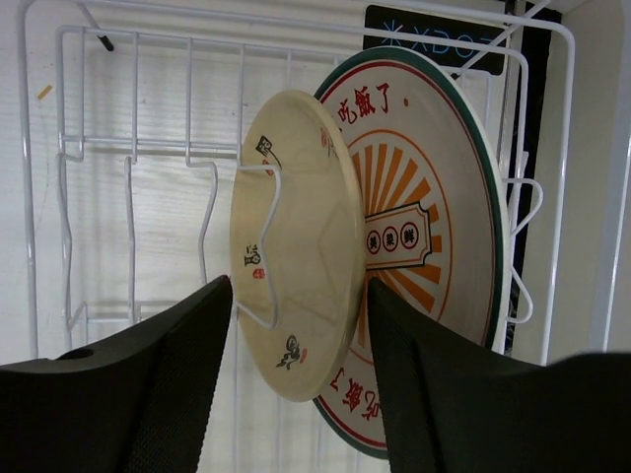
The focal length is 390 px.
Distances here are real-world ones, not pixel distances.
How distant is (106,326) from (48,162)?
11.5cm

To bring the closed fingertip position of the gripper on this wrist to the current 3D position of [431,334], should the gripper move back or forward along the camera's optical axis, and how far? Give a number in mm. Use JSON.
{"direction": "back", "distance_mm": 60}

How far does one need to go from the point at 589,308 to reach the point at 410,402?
26.3 centimetres

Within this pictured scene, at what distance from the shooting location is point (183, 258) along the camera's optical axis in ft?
0.877

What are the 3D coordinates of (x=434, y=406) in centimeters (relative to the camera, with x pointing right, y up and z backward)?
(2.0, -2.7, -6.4)

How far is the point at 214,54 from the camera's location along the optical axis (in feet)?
0.835

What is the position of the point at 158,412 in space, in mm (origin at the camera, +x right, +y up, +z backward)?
(-32, -35, -79)

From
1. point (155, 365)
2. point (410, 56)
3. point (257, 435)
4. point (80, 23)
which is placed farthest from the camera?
point (257, 435)

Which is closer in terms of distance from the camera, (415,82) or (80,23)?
(415,82)

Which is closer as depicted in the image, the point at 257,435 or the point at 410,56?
the point at 410,56

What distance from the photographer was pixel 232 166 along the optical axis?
0.265m

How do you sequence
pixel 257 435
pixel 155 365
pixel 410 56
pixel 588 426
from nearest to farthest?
pixel 588 426 → pixel 155 365 → pixel 410 56 → pixel 257 435

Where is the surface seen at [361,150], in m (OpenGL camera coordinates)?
(0.023, 0.046, -0.195)

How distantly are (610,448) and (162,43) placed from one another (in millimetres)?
289

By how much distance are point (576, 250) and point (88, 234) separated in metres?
0.345

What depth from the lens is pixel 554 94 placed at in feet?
0.973

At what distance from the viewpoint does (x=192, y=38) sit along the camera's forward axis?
0.817 feet

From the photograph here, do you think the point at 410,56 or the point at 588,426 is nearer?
the point at 588,426

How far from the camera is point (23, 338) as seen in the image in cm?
25.6

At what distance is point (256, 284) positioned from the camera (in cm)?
23.8

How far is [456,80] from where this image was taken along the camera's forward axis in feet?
0.936

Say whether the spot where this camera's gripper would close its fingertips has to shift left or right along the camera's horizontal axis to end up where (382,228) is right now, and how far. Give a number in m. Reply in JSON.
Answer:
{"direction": "right", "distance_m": 0.037}

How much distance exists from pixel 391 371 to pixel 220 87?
0.227m

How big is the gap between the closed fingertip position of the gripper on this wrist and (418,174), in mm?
65

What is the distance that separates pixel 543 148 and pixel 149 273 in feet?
1.024

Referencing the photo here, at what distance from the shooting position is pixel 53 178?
248 millimetres

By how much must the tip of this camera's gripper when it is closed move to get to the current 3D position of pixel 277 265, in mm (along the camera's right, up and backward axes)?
(-15, 4, -68)
